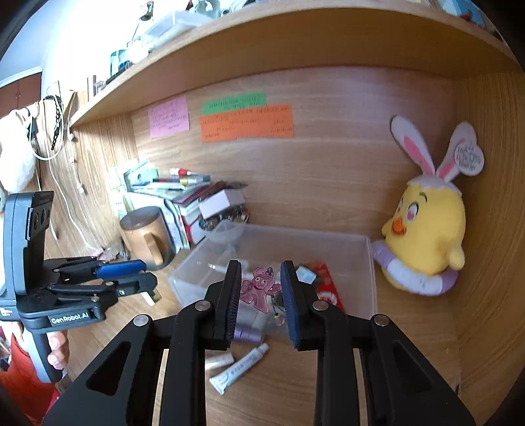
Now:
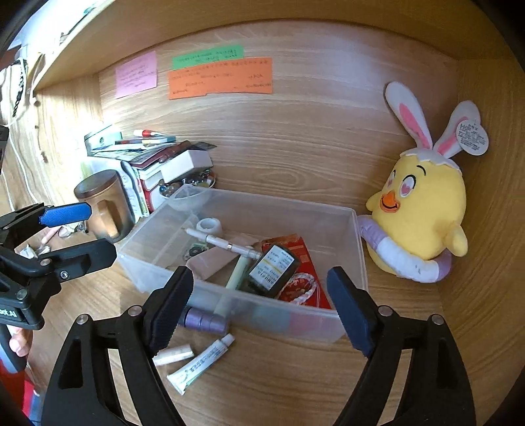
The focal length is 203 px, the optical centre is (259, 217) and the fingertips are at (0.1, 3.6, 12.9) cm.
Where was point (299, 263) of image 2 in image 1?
[323, 285]
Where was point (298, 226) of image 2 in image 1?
[321, 253]
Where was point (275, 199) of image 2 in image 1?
[301, 230]
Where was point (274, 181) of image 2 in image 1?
[300, 214]
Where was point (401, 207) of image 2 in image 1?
[407, 231]
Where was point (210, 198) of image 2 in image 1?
[245, 231]
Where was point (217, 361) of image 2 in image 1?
[254, 366]
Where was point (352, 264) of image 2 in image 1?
[366, 283]
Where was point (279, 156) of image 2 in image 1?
[303, 192]
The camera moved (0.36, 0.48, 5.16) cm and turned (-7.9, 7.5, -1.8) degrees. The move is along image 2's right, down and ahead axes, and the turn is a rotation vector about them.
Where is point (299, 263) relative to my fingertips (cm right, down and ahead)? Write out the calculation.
Match in image 1: (323, 285)
Lens distortion: small
With the camera's turn undone = (323, 285) rotated by (7.9, -7.5, 1.8) degrees = (291, 255)
Disparity in x = 291 - 299 = -8 px, too small to triangulate
Estimated depth ~ 21.0 cm
Right of the camera ~ 4.3 cm
Down from the camera ~ 5.0 cm
From the fingertips = (right, down, depth) - fingertips = (4.3, 5.0, 21.0) - (0.1, 3.6, 12.9) = (4.2, 1.4, 8.1) cm
Between the fingers? no
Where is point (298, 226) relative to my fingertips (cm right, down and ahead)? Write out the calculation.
Match in image 1: (321, 253)
Lens distortion: small
With the camera's turn undone = (321, 253) rotated by (7.9, -7.5, 1.8) degrees = (292, 225)
Disparity in x = 292 - 298 = -6 px, too small to triangulate
Estimated depth ~ 28.7 cm
Right of the camera = (x - centre x) * depth / focal length = (298 - 259) * 28.7 / 203 = 5.5 cm
Down from the camera = (y - centre y) * depth / focal length = (226 - 217) * 28.7 / 203 = 1.3 cm
From the fingertips = (right, down, depth) - fingertips = (5.5, 1.3, 28.7) - (0.1, 3.6, 12.9) = (5.4, -2.3, 15.8) cm
Between the fingers? no
